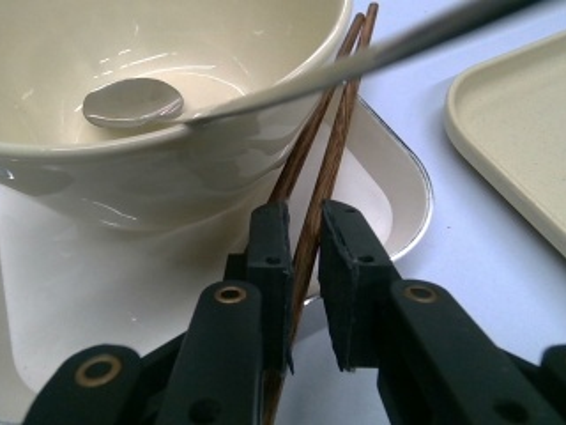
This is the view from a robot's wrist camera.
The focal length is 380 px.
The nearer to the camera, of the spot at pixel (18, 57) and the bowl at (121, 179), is the bowl at (121, 179).
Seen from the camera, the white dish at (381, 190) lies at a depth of 0.146 meters.
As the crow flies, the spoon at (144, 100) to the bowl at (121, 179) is 0.080 meters.
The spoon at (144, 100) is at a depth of 0.146 meters.
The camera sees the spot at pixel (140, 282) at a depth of 0.123 meters.
